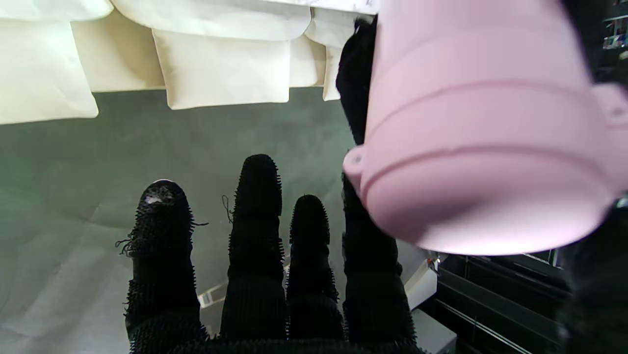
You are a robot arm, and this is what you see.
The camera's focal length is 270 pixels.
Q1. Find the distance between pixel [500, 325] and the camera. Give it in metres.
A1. 2.552

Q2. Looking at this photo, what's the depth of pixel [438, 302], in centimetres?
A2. 269.3

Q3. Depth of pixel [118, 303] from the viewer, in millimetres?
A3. 515

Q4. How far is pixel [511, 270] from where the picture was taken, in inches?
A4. 121.0

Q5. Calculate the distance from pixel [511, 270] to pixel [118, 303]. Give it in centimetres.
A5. 382.9

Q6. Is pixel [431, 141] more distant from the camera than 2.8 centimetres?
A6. Yes

